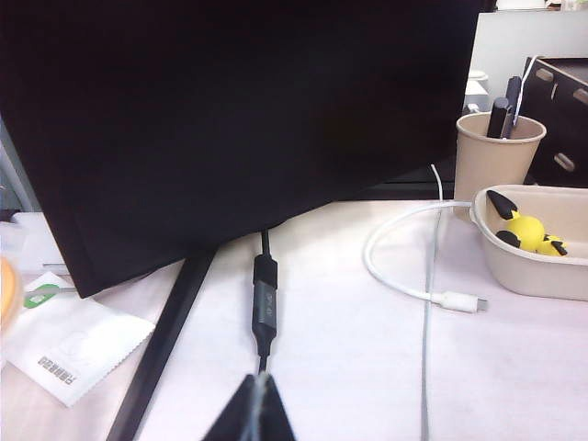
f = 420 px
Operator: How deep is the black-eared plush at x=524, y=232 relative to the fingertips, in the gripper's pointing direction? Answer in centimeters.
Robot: 23.0 cm.
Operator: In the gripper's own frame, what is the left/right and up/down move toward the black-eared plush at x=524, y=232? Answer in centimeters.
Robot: 18.7 cm right, then 9.4 cm down.
